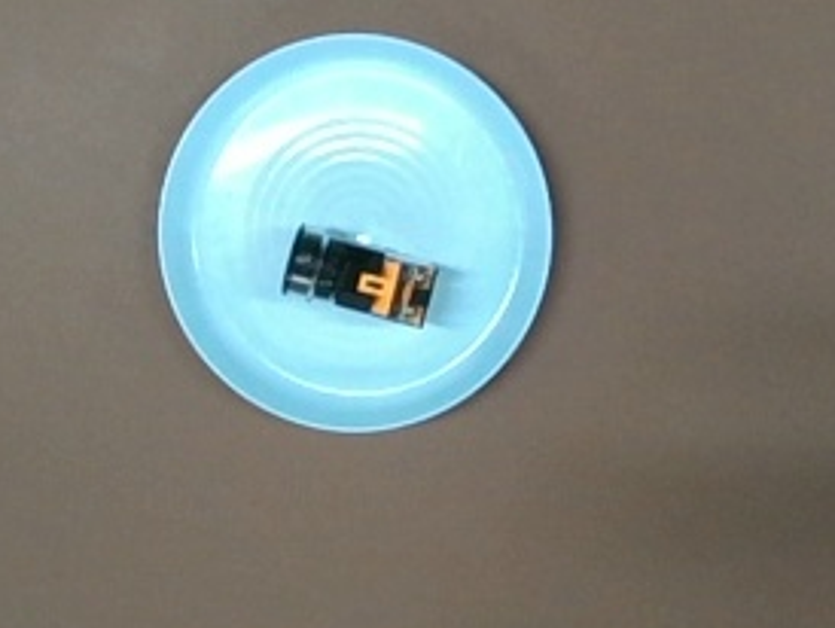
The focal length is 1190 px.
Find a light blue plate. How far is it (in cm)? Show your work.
Location: (370, 141)
Edge pixels: (355, 35), (355, 431)
Size in the image = 431 − 35 = 396 px
Actual size ≈ 18.6 cm
Depth = focal length × actual size ÷ size in the image = 1190 × 18.6 ÷ 396 = 55.9 cm
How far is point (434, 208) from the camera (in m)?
0.560
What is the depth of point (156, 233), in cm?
57.9
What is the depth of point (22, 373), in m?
0.589
